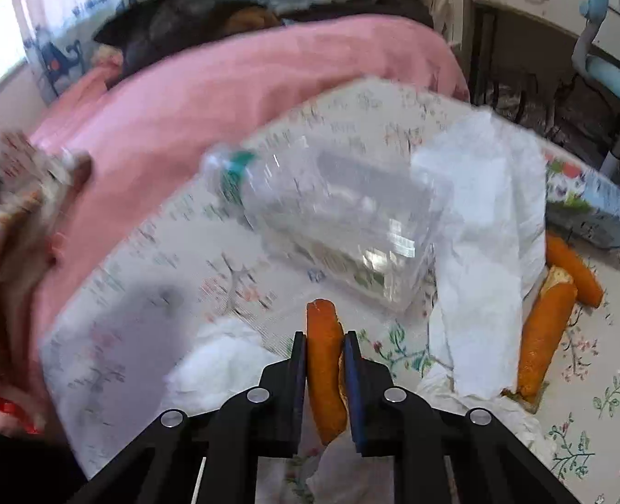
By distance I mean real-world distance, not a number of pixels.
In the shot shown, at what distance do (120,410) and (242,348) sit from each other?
3.52 inches

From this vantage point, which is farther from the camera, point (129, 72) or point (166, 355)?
point (129, 72)

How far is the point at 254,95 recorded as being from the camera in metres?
0.275

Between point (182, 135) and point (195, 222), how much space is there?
11.5 centimetres

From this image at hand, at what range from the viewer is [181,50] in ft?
1.892

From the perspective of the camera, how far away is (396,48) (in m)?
0.383

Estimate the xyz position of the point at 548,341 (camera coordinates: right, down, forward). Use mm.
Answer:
(118, 42, 97)

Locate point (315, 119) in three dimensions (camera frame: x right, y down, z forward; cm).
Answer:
(0.5, -13.4, 26.5)

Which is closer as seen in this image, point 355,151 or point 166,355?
point 166,355

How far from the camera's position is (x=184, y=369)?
133mm

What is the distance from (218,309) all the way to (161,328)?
0.040 metres

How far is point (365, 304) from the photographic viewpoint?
0.472 feet

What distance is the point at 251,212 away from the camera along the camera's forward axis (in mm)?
154

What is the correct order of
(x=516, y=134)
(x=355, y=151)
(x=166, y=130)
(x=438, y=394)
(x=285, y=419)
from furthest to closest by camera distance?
(x=166, y=130), (x=355, y=151), (x=516, y=134), (x=438, y=394), (x=285, y=419)

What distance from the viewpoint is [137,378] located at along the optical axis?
13.1 centimetres

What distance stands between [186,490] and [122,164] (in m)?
0.277

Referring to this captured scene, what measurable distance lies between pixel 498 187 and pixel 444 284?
64 millimetres

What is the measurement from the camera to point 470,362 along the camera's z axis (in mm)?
107

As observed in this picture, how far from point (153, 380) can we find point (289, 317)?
0.290 feet

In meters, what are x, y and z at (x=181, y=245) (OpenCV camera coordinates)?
(-0.092, -0.006, 0.188)

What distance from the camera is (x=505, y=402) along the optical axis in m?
0.088

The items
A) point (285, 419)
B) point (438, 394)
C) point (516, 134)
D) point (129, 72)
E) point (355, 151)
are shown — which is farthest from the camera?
point (129, 72)

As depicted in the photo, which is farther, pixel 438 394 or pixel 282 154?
pixel 282 154
